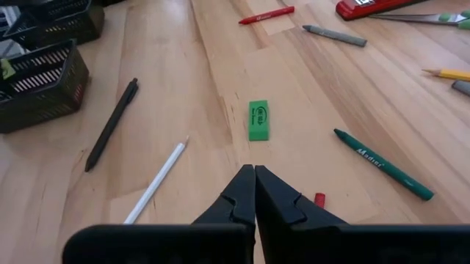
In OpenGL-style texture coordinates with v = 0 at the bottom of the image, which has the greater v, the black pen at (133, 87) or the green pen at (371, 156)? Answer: The black pen
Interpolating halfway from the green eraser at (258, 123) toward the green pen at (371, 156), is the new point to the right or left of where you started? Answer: Right
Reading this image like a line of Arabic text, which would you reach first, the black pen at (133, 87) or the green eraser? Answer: The green eraser
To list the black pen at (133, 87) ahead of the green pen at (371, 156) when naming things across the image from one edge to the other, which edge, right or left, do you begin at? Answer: Left
